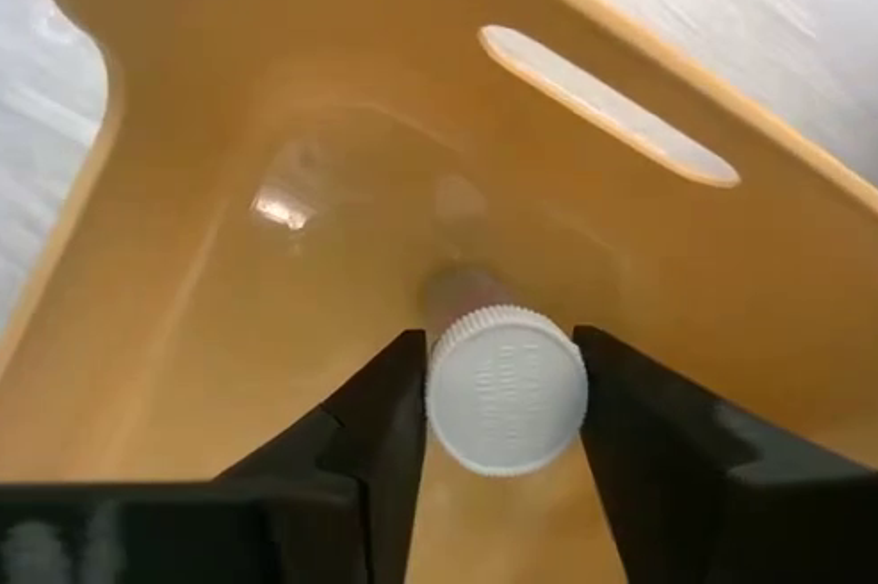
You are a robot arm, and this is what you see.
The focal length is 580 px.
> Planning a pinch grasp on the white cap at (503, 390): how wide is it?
0.025 m.
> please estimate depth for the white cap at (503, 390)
0.089 m.
